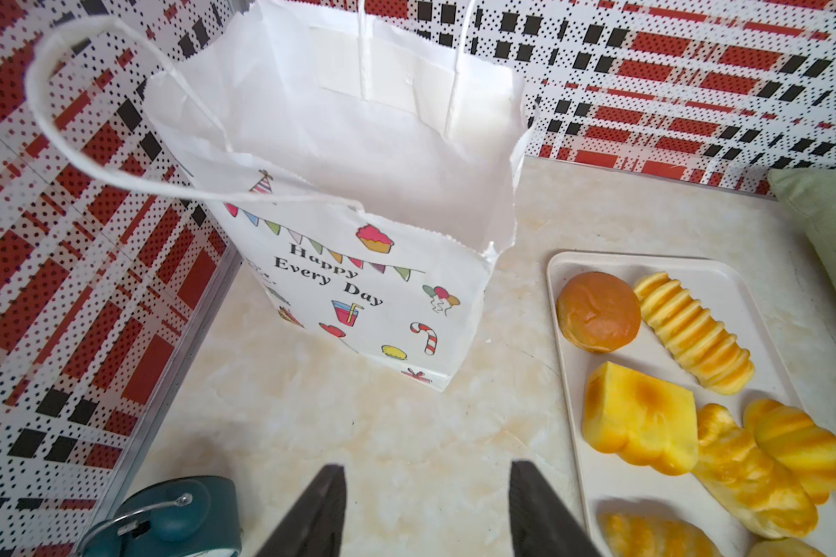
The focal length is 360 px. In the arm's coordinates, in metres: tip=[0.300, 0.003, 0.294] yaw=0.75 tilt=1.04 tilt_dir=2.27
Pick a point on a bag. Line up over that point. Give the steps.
Bag: pixel (322, 118)
Going straight down, the gripper lands at: (403, 509)
Gap right in the picture ~ -0.081 m
Gap up in the picture ~ 0.271 m
Picture right, in the arm's axes = (cos(yaw), sin(yaw)) = (cos(0.75), sin(0.75)) = (0.732, 0.682)
Picture up, in the arm's axes = (-sin(yaw), cos(yaw)) = (-0.682, 0.732)
Move = gap right * picture right + gap up * picture up = -0.081 * (0.732, 0.682) + 0.271 * (-0.682, 0.732) = (-0.244, 0.143) m
Target = tip + move = (0.300, 0.003) + (-0.244, 0.143) = (0.056, 0.146) m
Distance to move = sqrt((-0.244)**2 + 0.143**2) = 0.283 m
Lined up already (within 0.02 m)? 0.283 >= 0.02, so no
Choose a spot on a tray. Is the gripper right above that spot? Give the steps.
Tray: pixel (618, 486)
Going straight down, the gripper lands at: (403, 509)
Gap right in the picture ~ 0.214 m
Gap up in the picture ~ 0.018 m
Picture right, in the arm's axes = (cos(yaw), sin(yaw)) = (cos(0.75), sin(0.75)) = (0.732, 0.682)
Picture up, in the arm's axes = (-sin(yaw), cos(yaw)) = (-0.682, 0.732)
Move = gap right * picture right + gap up * picture up = 0.214 * (0.732, 0.682) + 0.018 * (-0.682, 0.732) = (0.144, 0.159) m
Target = tip + move = (0.300, 0.003) + (0.144, 0.159) = (0.444, 0.162) m
Distance to move = sqrt(0.144**2 + 0.159**2) = 0.215 m
Lined up (within 0.02 m)? 0.215 >= 0.02, so no
